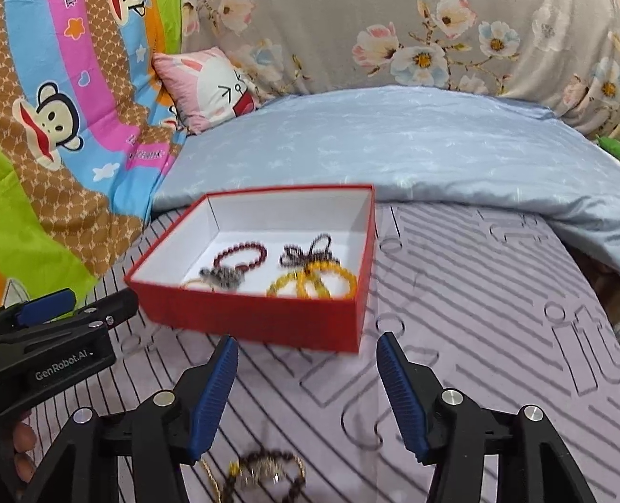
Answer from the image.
Q: Need to know if the spot at x=335, y=454 is further from the camera than the spot at x=165, y=395.
a: No
b: Yes
A: b
Q: How far is the spot at x=424, y=180 from me, looking through this camera?
a: 389 mm
b: 185 mm
A: a
Q: I'd like to know the distance between the spot at x=463, y=347 and the spot at x=367, y=459.
a: 121 mm
b: 71 mm
A: a
Q: Determine whether the spot at x=367, y=459 or the spot at x=434, y=245 is closer to the camera.
a: the spot at x=367, y=459
b: the spot at x=434, y=245
A: a
Q: Estimate the camera's range to the spot at x=463, y=347.
a: 213 mm
b: 71 mm
c: 123 mm
A: a
Q: depth from camera for the spot at x=424, y=32
a: 782 mm
b: 1538 mm
c: 5955 mm
d: 3026 mm
A: a
